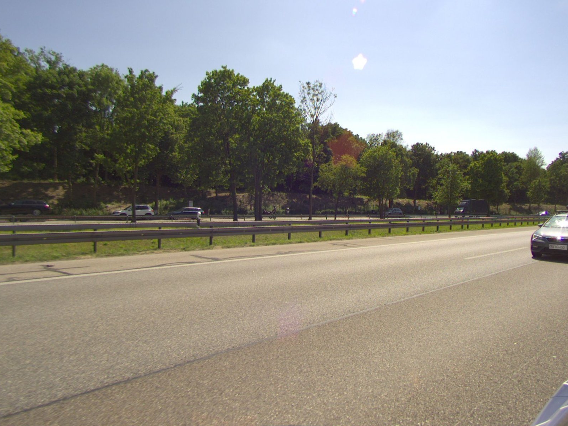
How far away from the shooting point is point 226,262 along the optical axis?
9681 millimetres

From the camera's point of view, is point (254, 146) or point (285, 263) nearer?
point (285, 263)

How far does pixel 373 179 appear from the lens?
131 ft

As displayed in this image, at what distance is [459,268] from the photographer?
343 inches

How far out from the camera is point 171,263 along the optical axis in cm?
936

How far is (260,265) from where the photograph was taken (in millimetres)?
9112

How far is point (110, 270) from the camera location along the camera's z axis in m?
8.25

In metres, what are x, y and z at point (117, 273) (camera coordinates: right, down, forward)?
(-3.69, 1.29, 7.94)

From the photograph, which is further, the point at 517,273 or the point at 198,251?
the point at 198,251

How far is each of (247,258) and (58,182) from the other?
174 ft

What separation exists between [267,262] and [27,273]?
547cm

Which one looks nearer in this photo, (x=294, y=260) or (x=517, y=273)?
(x=517, y=273)

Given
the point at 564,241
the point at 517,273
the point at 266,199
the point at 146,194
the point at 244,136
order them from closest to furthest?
the point at 517,273 → the point at 564,241 → the point at 244,136 → the point at 146,194 → the point at 266,199

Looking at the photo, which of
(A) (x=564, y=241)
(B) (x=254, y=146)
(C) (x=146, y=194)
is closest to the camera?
(A) (x=564, y=241)

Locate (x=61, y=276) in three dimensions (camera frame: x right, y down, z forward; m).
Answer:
(-4.67, 1.29, 7.52)

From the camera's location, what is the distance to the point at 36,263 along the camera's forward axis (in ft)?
30.3

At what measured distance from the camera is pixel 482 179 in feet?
189

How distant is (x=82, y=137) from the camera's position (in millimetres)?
46428

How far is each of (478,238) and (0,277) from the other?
62.5 ft

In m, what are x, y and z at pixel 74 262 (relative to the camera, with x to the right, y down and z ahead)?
(-5.59, 1.26, 9.55)

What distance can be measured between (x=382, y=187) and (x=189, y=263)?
109ft

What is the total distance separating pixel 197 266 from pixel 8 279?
378 centimetres

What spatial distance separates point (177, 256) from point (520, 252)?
38.0 feet
